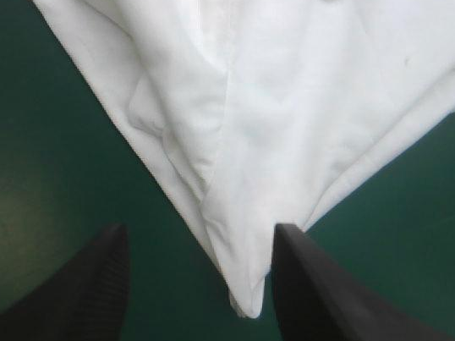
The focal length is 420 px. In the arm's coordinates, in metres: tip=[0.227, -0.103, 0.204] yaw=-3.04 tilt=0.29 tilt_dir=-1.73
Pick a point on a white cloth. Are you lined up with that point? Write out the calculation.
White cloth: pixel (271, 89)
Spot straight below the gripper: (185, 180)
Error right in the image ~ 0.053 m
Error up in the image ~ 0.052 m
Image right, in the arm's axes = (cos(yaw), sin(yaw)) = (cos(-3.04), sin(-3.04)) = (-0.995, -0.101)
Image up, in the arm's axes = (-sin(yaw), cos(yaw)) = (0.101, -0.995)
Move = error right * image right + error up * image up = 0.053 * (-0.995, -0.101) + 0.052 * (0.101, -0.995) = (-0.047, -0.057) m
Goal = tip + move = (0.227, -0.103) + (-0.047, -0.057) = (0.180, -0.160) m
Length of the move = sqrt((-0.047)**2 + (-0.057)**2) = 0.074 m
Lined up (within 0.02 m)? 0.074 >= 0.02, so no
